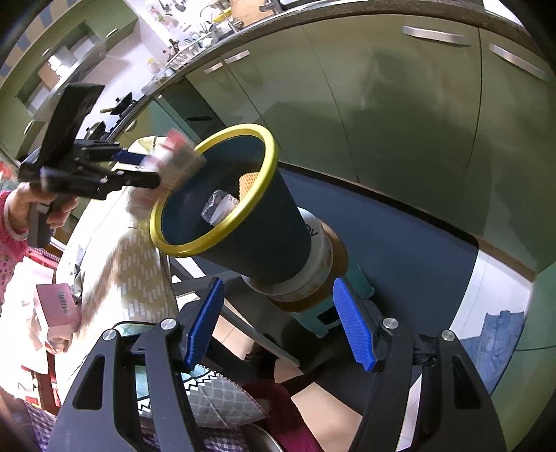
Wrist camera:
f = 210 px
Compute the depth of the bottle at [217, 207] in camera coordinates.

It's about 15.1 in away.

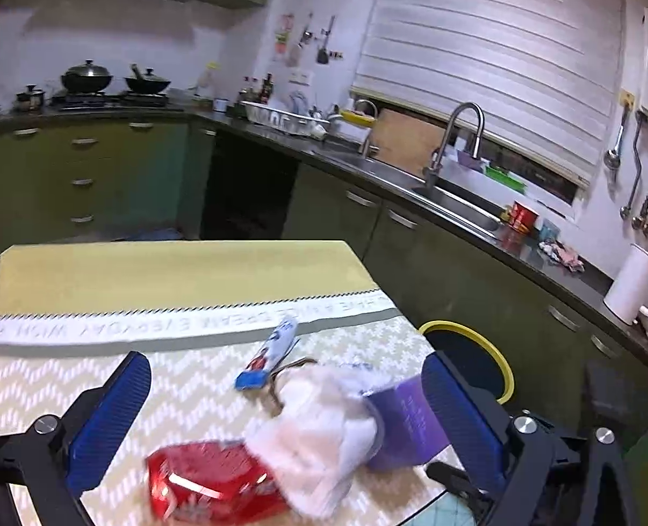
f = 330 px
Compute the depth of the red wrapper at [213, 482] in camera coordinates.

It's about 7.2 in away.

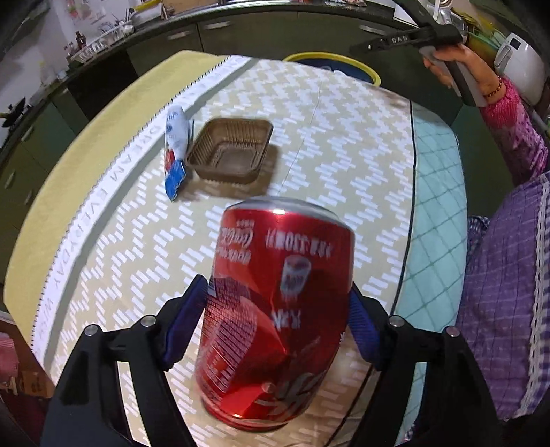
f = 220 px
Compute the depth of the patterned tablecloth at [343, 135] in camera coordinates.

It's about 8.4 in away.

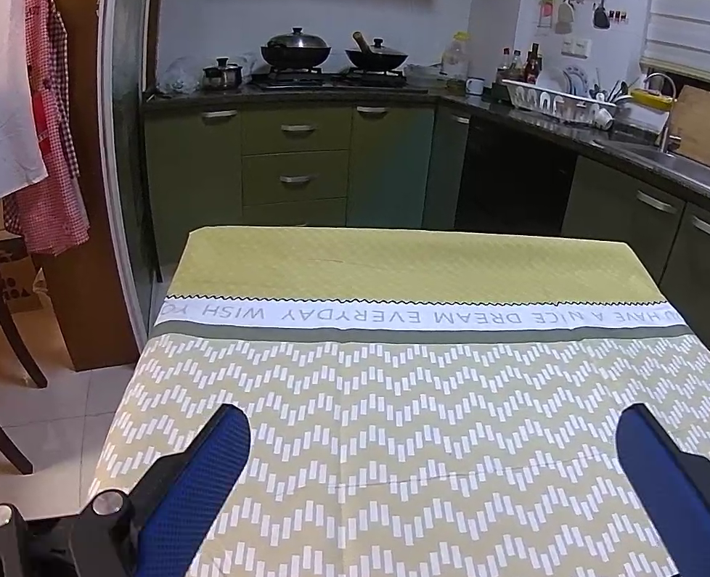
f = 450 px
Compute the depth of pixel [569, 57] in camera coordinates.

It's about 68.5 in away.

